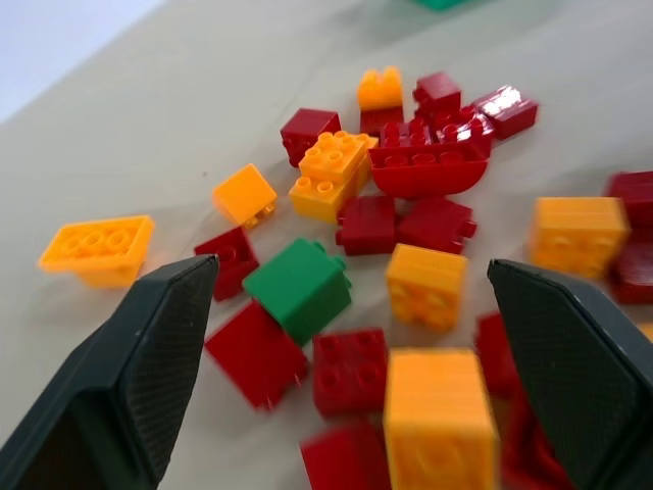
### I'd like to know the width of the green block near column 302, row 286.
approximately 0.04 meters

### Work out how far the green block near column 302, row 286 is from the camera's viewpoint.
approximately 0.18 meters

